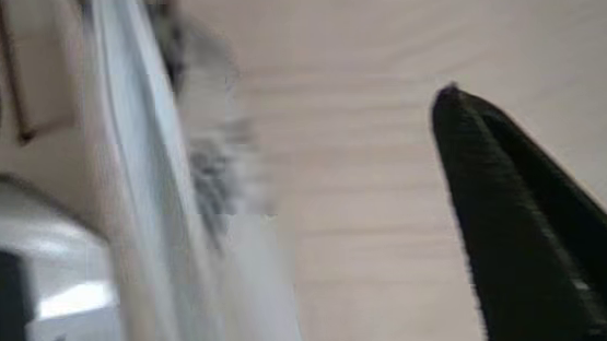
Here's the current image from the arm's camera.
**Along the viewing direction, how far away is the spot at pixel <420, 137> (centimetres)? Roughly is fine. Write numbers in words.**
thirty centimetres

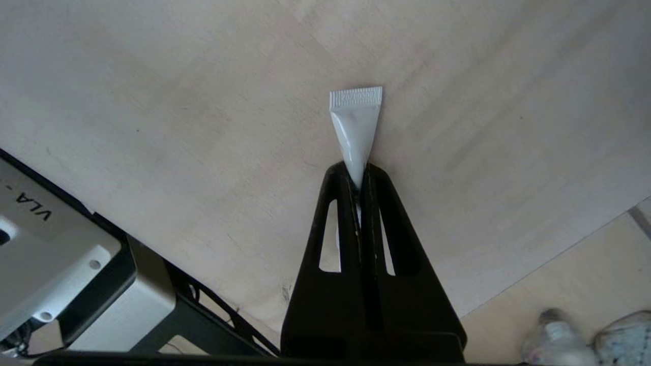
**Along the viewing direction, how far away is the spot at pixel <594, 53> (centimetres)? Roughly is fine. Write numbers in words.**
nine centimetres

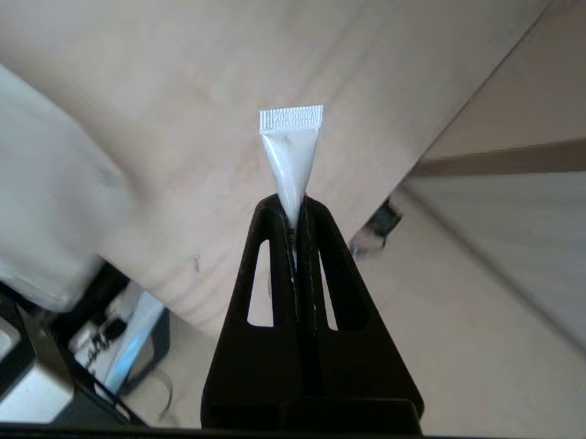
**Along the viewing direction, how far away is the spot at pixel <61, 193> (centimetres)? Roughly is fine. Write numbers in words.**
twenty-three centimetres

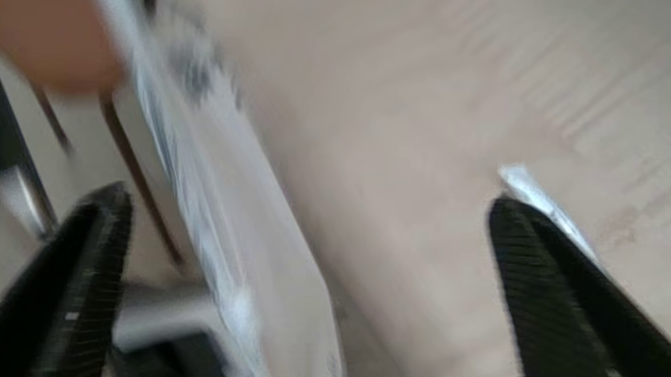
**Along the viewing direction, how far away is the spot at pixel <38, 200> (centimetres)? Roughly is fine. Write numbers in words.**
fifty-four centimetres

